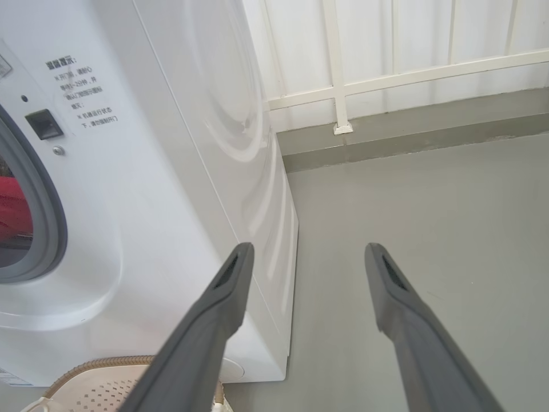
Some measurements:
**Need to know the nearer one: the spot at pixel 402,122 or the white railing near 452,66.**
The white railing near 452,66.

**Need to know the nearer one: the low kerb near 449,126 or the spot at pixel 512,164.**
The spot at pixel 512,164.

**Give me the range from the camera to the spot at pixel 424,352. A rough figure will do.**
About 6 centimetres.

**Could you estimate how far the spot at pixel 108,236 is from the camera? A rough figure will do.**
About 30 centimetres.

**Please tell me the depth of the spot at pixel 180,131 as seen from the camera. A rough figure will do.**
About 24 centimetres.

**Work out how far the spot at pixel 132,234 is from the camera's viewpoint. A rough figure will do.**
About 27 centimetres.

